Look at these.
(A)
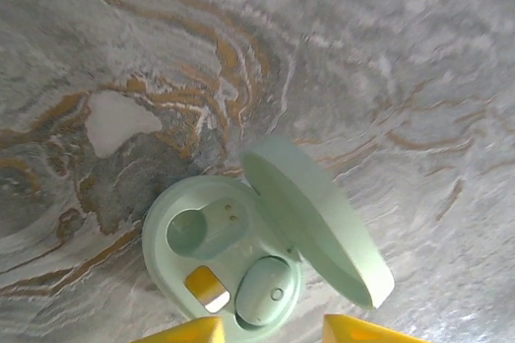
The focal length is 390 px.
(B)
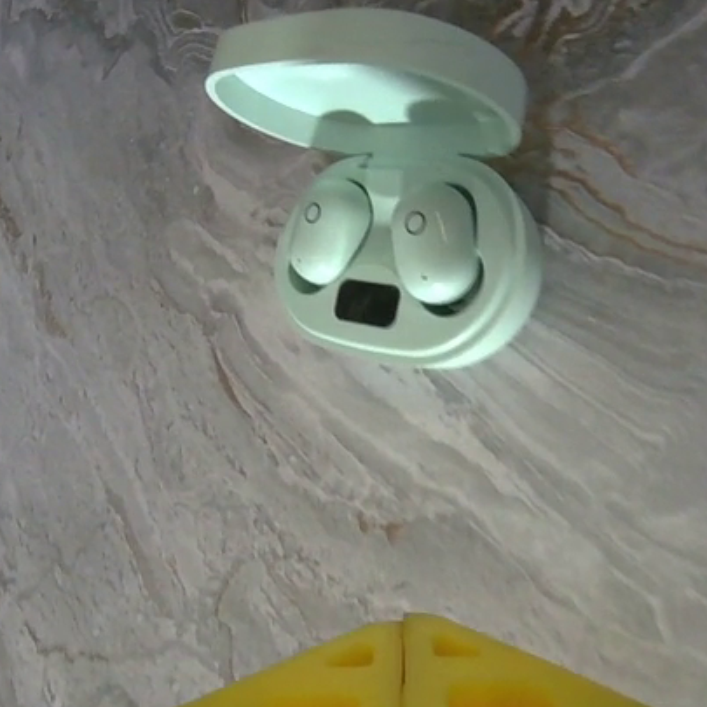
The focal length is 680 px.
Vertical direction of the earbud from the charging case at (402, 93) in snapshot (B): down
